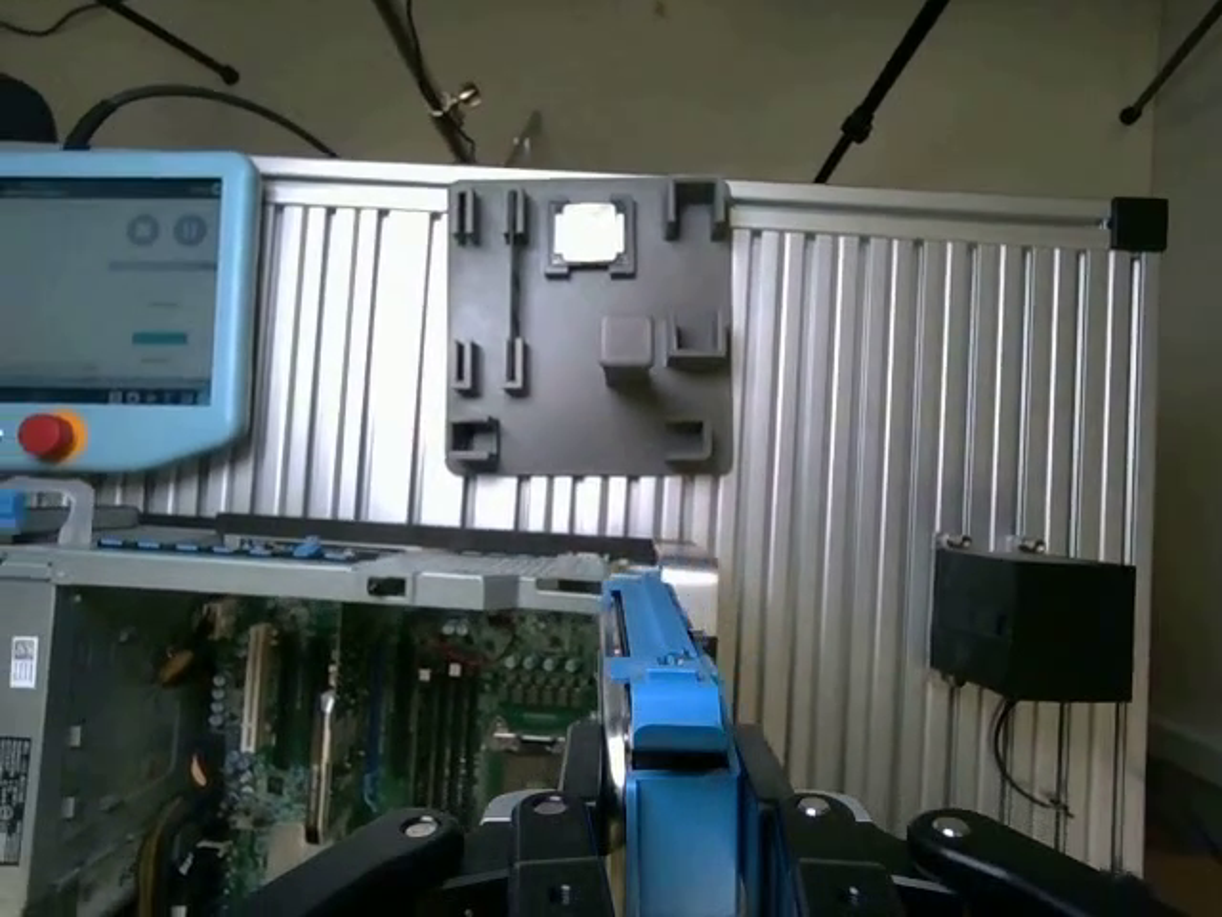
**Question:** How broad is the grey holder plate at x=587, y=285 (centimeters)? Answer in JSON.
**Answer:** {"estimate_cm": 20.2}

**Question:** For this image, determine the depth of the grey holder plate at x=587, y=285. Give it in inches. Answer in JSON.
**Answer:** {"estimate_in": 21.5}

